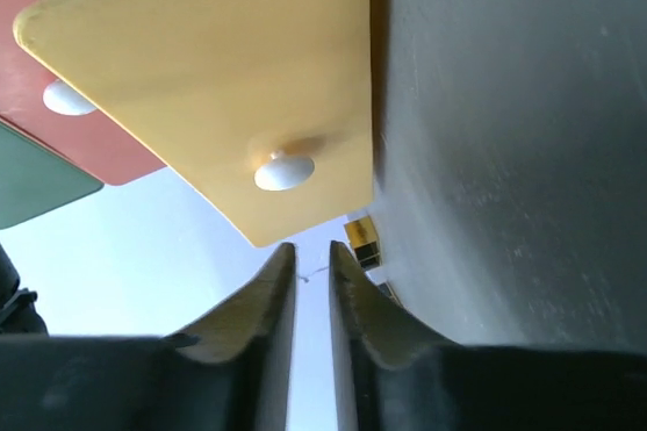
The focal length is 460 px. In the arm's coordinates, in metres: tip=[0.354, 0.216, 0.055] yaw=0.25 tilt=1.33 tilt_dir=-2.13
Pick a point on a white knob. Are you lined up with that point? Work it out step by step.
White knob: at (62, 99)
Where the gripper would land if lowered straight down: (431, 210)
Gap right in the picture ≈ -0.082 m
Gap up in the picture ≈ -0.034 m (measured in the arm's xy plane; from this camera angle, the point appears above the landing spot)
Picture right, in the arm's axes = (cos(yaw), sin(yaw)) = (cos(0.25), sin(0.25)) = (0.969, 0.247)
Picture up, in the arm's axes = (-sin(yaw), cos(yaw)) = (-0.247, 0.969)
Move = gap right * picture right + gap up * picture up = -0.082 * (0.969, 0.247) + (-0.034) * (-0.247, 0.969) = (-0.071, -0.053) m
New position = tip + move = (0.354, 0.216) + (-0.071, -0.053) = (0.283, 0.163) m
Length of the move = sqrt((-0.071)^2 + (-0.053)^2) = 0.089 m
Lined up (within 0.02 m)? 0.089 >= 0.02, so no
